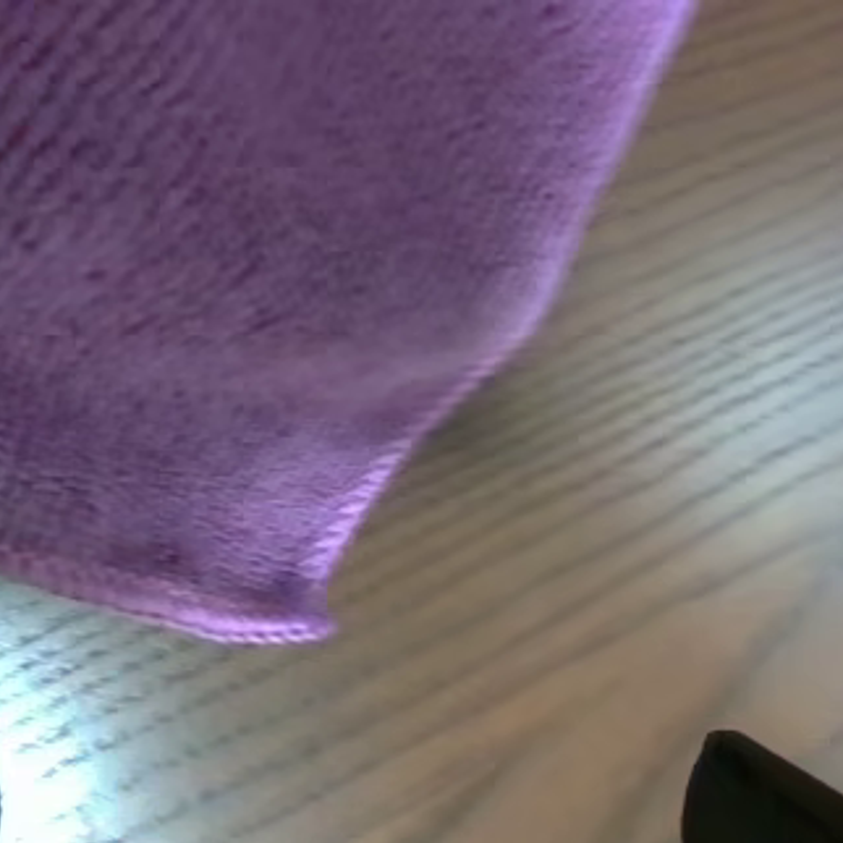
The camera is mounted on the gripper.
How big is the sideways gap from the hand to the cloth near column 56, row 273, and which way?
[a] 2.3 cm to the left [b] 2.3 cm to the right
[a]
